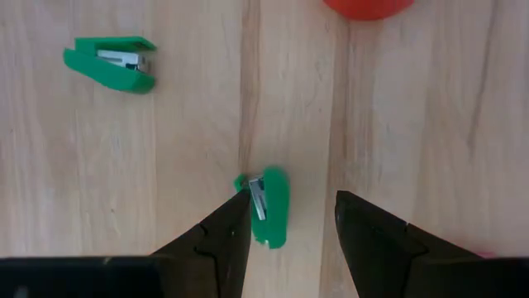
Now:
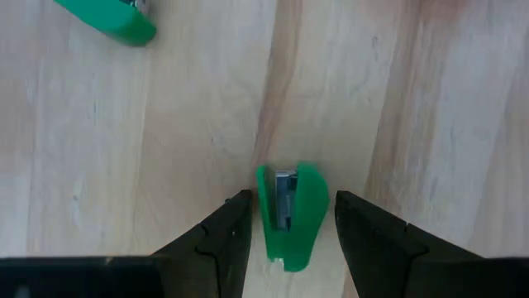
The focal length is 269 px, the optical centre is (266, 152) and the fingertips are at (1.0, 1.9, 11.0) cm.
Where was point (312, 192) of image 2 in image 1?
[277, 188]
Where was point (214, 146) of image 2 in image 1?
[208, 160]
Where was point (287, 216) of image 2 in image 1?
[264, 209]
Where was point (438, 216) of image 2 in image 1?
[387, 193]
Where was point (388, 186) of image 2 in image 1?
[344, 174]
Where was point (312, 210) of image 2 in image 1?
[280, 201]
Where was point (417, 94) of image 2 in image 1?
[357, 102]
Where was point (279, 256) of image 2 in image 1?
[265, 238]
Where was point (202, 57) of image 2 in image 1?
[191, 95]
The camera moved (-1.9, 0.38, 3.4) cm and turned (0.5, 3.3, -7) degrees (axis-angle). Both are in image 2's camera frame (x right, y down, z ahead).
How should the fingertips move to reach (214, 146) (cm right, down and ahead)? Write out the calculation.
In image 1: (208, 160)
Lens distortion: small
Without the rotation = (208, 160) rotated by (-0.5, -3.3, 7) degrees = (191, 154)
Disparity in x = 191 - 214 = -23 px
Pixels from centre = 191 - 266 = -75 px
Depth = (focal length * move right - pixels from centre * move ahead) / disparity = (269 * (-1.9) - (-75) * 3.4) / (-23) = (-511.1 - (-255)) / (-23) = -256.1 / (-23) = 11.1 cm
Right of the camera = (x - centre x) * depth / focal length = (214 - 266) * 11.1 / 269 = -2.1 cm
Down from the camera = (y - centre y) * depth / focal length = (146 - 152) * 11.1 / 269 = -0.2 cm
Offset = (right, down, depth) - fingertips = (-2.1, -0.2, 11.1) - (1.0, 1.9, 11.0) = (-3.1, -2.1, 0.1) cm
If I closed now, would that point be between the fingertips? no
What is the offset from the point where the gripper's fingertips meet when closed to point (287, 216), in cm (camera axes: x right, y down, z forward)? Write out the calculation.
In image 1: (264, 209)
Lens distortion: small
Without the rotation = (264, 209) rotated by (-0.5, -3.3, 7) degrees = (241, 210)
Disparity in x = 241 - 287 = -46 px
Pixels from centre = 241 - 266 = -25 px
Depth = (focal length * move right - pixels from centre * move ahead) / disparity = (269 * (-1.9) - (-25) * 3.4) / (-46) = (-511.1 - (-85)) / (-46) = -426.1 / (-46) = 9.3 cm
Right of the camera = (x - centre x) * depth / focal length = (287 - 266) * 9.3 / 269 = 0.7 cm
Down from the camera = (y - centre y) * depth / focal length = (216 - 152) * 9.3 / 269 = 2.2 cm
Offset = (right, down, depth) - fingertips = (0.7, 2.2, 9.3) - (1.0, 1.9, 11.0) = (-0.3, 0.3, -1.7) cm
If I closed now, would that point be between the fingertips? yes
